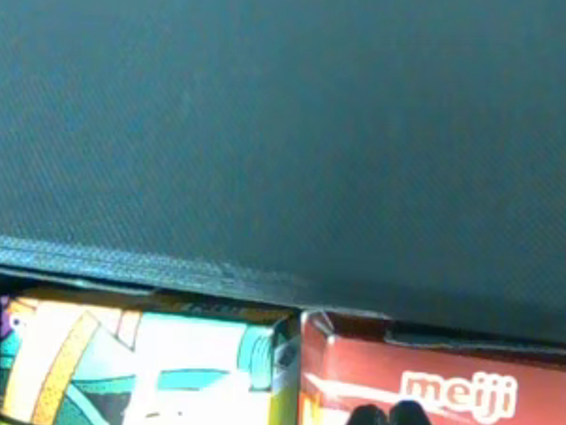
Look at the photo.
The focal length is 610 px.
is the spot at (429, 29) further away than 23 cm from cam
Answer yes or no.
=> no
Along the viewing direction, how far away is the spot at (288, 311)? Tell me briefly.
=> Looks like 15.7 cm.
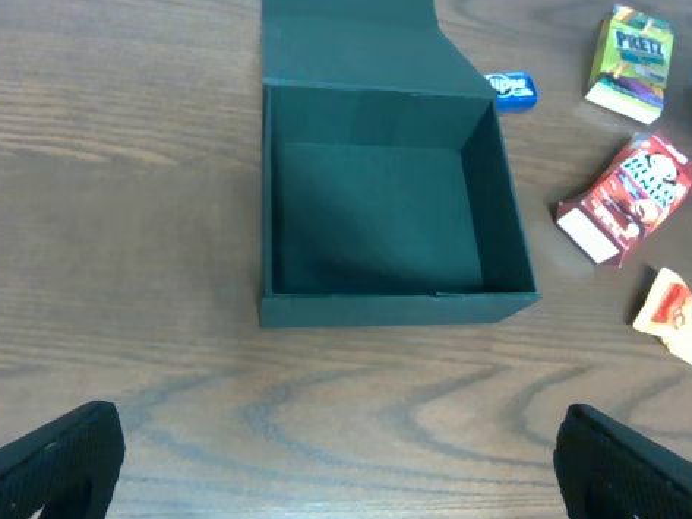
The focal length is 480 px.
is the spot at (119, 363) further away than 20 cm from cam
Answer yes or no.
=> yes
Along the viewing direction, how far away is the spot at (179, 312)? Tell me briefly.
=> Looks like 37.5 cm.
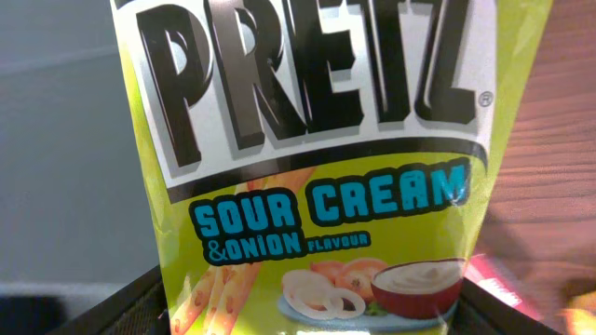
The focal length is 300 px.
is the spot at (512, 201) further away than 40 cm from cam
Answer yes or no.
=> no
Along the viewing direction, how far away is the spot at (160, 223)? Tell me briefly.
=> Looks like 6.7 cm.
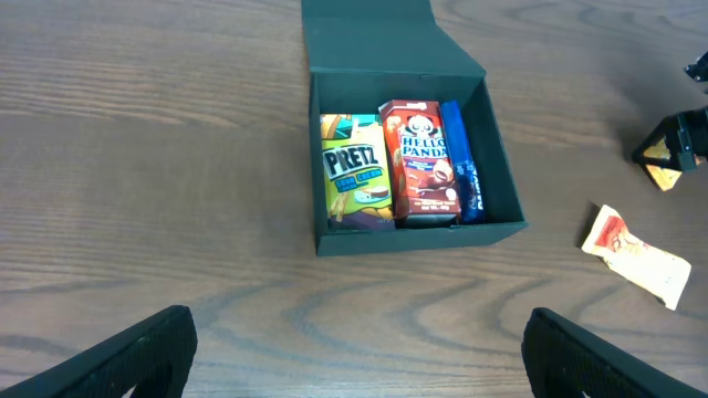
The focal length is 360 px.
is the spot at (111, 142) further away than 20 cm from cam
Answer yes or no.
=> yes
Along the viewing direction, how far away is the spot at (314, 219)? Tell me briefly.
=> Looks like 39.3 cm.
